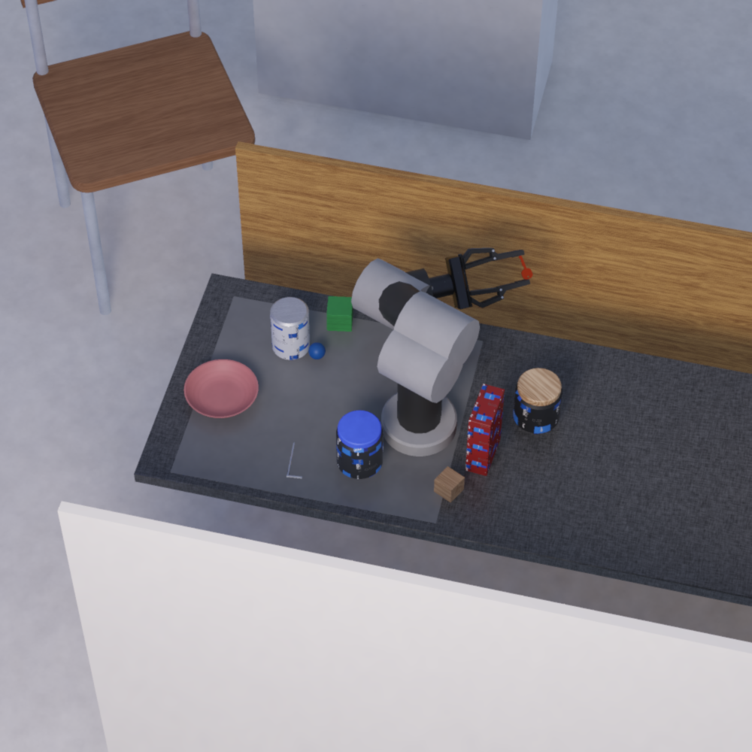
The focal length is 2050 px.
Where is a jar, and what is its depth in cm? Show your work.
Location: (359, 444)
Endpoints: (359, 410), (359, 478)
Span in the image = 478 - 410 = 68 px
Real span ~ 12.8 cm
Depth = focal length * real span / span in the image = 2050 * 12.8 / 68 = 385.9 cm
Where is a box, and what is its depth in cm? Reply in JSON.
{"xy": [484, 429], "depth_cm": 371.3}
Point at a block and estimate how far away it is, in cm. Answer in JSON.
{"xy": [449, 484], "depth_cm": 376.0}
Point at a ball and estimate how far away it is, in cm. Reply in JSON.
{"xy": [316, 350], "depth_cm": 396.7}
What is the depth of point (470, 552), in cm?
457.1
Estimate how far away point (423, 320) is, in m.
3.69
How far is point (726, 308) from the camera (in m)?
4.20
